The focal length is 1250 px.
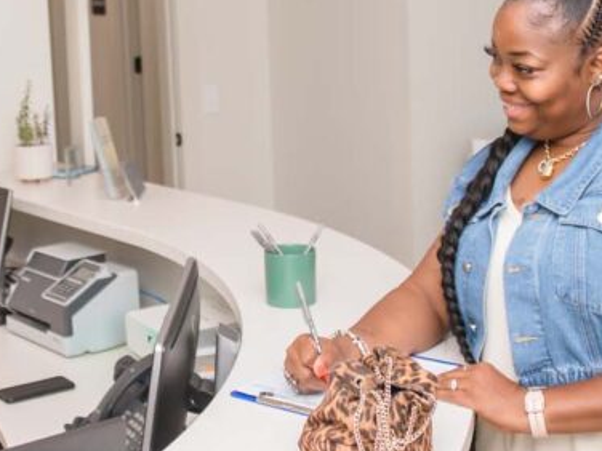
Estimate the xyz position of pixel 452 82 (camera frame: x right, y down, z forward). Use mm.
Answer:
(620, -593, 5177)

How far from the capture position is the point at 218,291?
2937mm

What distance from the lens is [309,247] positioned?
2.60 metres

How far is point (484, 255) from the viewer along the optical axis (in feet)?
6.23

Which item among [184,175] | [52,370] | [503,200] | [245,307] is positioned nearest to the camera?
[503,200]

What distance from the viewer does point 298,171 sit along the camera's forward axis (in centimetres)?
564

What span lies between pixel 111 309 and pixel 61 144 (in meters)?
1.54

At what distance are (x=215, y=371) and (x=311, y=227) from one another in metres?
0.77

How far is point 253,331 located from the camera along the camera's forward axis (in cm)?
243

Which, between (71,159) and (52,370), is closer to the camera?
(52,370)

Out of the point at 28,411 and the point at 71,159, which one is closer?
the point at 28,411

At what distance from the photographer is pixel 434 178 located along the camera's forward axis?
520cm

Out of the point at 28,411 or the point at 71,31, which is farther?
the point at 71,31

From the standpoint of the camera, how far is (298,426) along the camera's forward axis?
1.91 m

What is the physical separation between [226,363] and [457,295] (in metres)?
0.60

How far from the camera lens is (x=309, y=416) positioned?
5.85 feet

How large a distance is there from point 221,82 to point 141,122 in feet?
3.28

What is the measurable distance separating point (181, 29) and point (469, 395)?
12.5 ft

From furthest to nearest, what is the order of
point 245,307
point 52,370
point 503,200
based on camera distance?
1. point 52,370
2. point 245,307
3. point 503,200

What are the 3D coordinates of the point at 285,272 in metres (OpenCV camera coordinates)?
(-0.03, 0.10, 2.57)

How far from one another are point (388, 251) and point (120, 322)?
205 centimetres

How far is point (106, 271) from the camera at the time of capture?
11.1 feet

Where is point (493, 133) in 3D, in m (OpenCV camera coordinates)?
(0.82, -0.40, 5.38)
